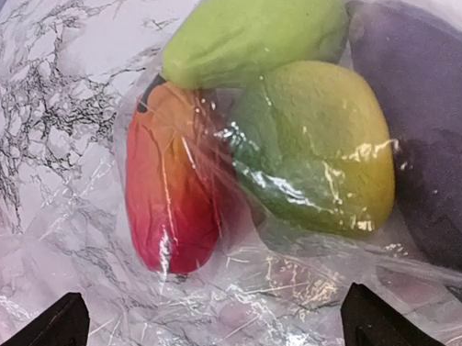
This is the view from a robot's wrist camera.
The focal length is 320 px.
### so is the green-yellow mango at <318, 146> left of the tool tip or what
no

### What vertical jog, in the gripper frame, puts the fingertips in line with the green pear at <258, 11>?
up 8.6 centimeters

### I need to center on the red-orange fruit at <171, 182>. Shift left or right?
left

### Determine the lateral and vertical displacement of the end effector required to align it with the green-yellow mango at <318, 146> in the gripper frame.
right 2.9 centimeters, up 5.0 centimeters

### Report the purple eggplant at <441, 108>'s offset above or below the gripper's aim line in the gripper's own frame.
up 6.5 centimeters

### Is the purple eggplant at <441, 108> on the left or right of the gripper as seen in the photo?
right

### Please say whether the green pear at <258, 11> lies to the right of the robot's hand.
yes

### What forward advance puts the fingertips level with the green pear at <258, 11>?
6.4 centimeters

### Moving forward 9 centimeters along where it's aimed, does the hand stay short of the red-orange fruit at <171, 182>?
no

